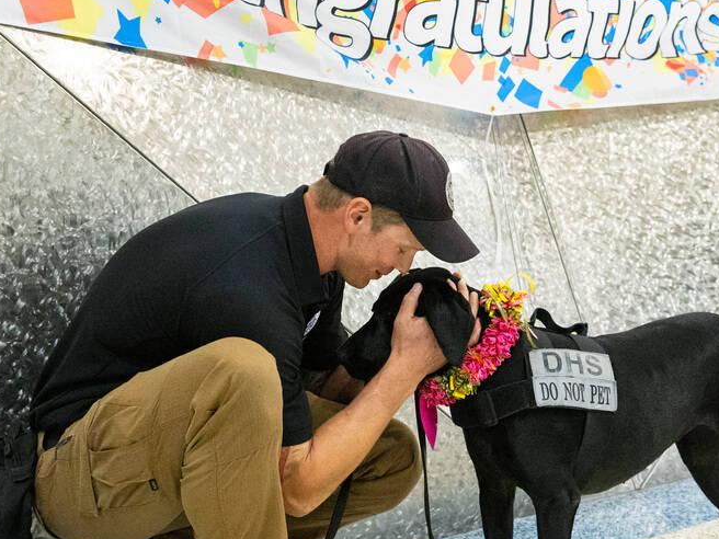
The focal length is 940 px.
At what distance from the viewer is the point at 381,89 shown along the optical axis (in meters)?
2.29

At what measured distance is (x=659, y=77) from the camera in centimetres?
279

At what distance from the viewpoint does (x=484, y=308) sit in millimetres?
1611

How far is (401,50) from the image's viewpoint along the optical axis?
2314 millimetres

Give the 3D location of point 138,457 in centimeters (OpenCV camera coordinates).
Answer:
(-34, 29, 145)

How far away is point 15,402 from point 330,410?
0.60m

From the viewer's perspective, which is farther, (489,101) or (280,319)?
(489,101)

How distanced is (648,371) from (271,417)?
0.76 meters

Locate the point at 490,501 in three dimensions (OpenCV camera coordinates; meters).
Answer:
(0.24, 0.43, 1.73)

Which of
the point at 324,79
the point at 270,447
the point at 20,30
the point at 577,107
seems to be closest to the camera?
the point at 270,447

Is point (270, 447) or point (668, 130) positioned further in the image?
point (668, 130)

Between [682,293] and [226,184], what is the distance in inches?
61.0

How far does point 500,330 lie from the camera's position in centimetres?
159

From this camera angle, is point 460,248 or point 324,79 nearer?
point 460,248

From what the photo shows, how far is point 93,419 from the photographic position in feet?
4.90

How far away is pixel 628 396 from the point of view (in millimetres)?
1711

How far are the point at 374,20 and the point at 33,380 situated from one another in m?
1.13

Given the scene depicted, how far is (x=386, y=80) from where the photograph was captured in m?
2.30

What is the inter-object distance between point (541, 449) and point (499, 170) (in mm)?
1127

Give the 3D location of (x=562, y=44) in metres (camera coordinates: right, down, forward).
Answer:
(0.56, -0.62, 2.58)

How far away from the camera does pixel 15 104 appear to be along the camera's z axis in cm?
186

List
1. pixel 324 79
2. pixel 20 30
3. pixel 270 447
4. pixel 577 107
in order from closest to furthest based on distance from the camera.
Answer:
pixel 270 447 < pixel 20 30 < pixel 324 79 < pixel 577 107

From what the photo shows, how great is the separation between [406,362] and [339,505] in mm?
369
